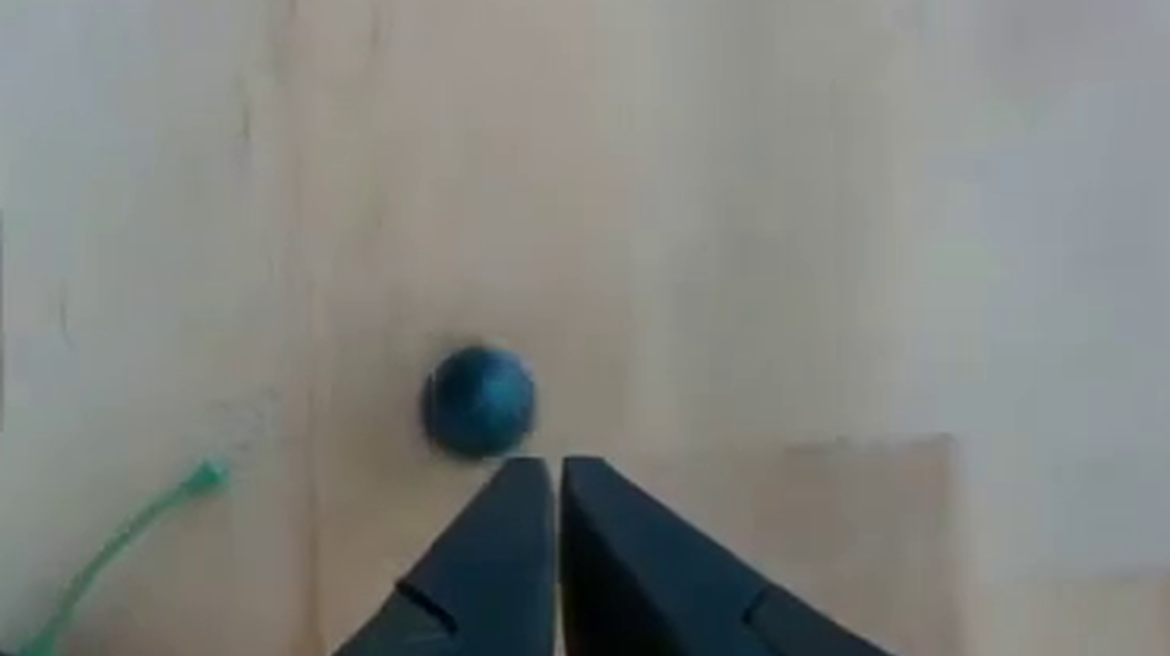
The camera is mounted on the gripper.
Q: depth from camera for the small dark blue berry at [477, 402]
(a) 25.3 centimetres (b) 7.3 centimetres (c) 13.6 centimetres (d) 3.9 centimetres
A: c
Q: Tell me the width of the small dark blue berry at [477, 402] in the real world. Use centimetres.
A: 1.5 centimetres
